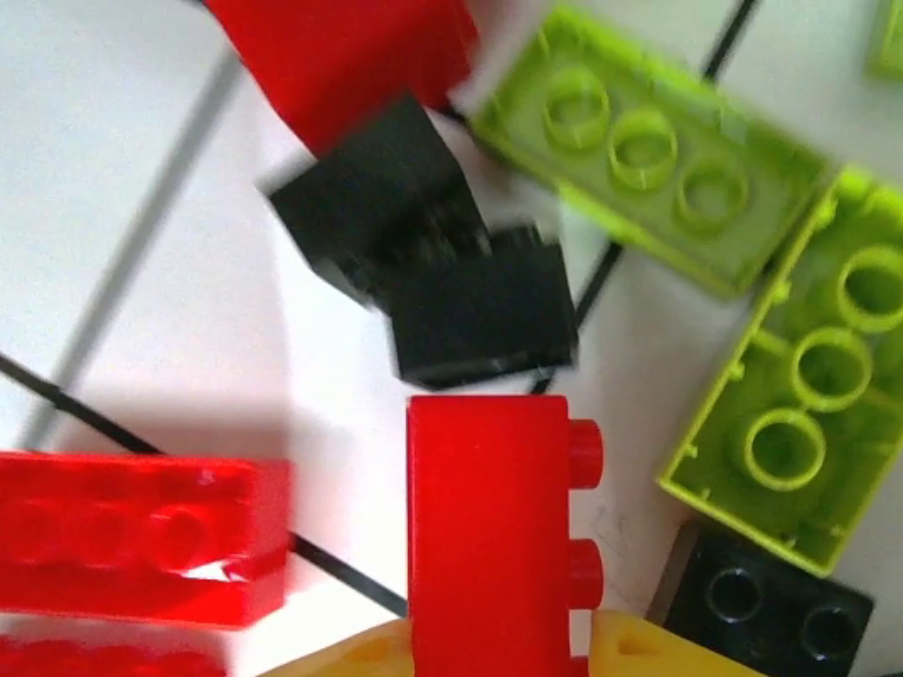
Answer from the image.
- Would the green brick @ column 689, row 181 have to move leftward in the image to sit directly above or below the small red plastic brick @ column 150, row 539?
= yes
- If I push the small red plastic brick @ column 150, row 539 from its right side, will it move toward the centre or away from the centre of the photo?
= away from the centre
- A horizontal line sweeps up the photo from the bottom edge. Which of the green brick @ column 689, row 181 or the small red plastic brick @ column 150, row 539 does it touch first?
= the small red plastic brick
